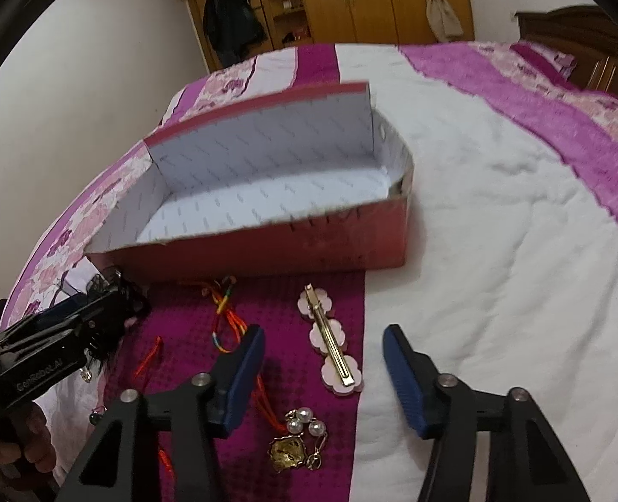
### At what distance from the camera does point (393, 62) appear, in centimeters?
76.8 cm, roughly.

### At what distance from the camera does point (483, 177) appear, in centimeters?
It's about 18.9 cm away.

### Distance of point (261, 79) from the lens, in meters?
It's 0.885 m away.

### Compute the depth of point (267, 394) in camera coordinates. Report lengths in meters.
Approximately 0.111 m.

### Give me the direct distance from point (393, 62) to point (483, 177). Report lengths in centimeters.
Close to 88.7 cm.

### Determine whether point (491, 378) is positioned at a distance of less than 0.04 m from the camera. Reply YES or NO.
NO

